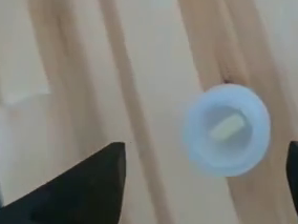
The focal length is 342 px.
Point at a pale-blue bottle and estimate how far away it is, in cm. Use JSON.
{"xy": [227, 129], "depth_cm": 12.0}
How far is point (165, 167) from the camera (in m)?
0.189
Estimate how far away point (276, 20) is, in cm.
17.2
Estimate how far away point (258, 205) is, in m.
0.179
